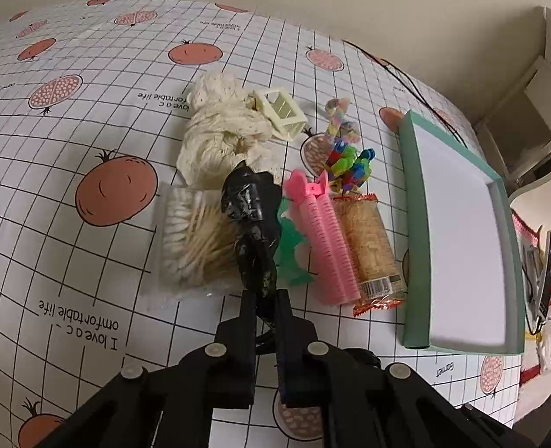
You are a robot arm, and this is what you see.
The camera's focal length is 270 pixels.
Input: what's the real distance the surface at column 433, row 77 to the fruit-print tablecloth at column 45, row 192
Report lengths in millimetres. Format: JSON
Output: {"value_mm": 699}
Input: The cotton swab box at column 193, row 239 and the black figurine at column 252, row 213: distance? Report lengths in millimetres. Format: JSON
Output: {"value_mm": 44}
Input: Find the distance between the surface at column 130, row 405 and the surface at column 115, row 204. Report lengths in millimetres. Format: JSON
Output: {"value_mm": 160}
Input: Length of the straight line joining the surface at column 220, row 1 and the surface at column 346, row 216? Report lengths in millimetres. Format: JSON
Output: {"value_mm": 469}
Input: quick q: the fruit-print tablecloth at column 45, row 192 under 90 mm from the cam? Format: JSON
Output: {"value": false}
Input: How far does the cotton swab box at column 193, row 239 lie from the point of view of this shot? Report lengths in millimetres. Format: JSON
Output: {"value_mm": 157}
